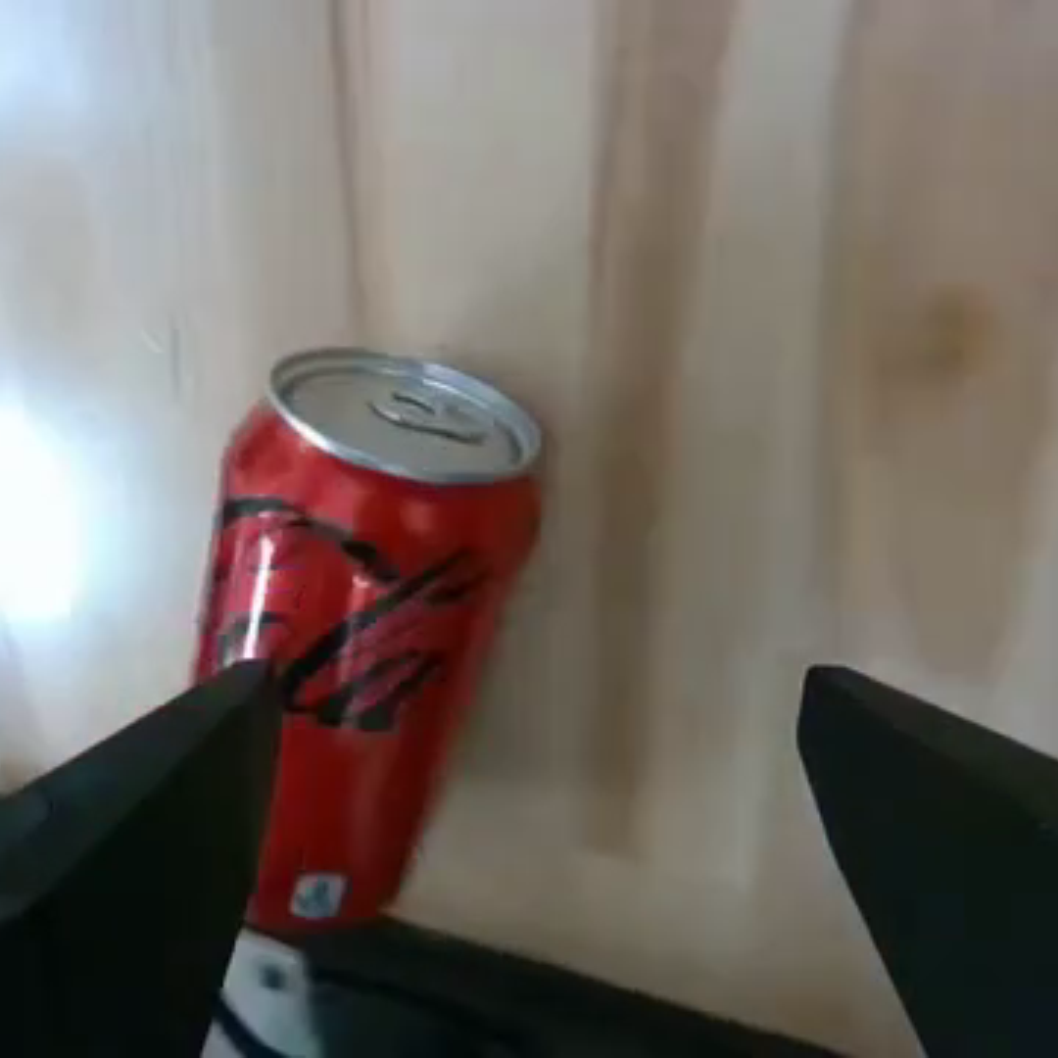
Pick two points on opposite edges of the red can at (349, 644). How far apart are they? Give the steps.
Physical size ≈ 5.1 cm
Opposite edges: (207, 590), (470, 691)
Size in pixels = √((470 − 207)² + (691 − 590)²) = 282 px
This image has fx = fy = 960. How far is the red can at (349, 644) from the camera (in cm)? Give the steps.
Depth = focal length × physical size / size in pixels = 960 × 5.1 / 282 = 17.4 cm
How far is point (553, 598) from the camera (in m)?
0.226
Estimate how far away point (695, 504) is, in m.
0.203
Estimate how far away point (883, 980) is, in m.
0.228
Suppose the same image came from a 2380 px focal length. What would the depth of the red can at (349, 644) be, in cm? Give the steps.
Depth = focal length × physical size / size in pixels = 2380 × 5.1 / 282 = 43.0 cm
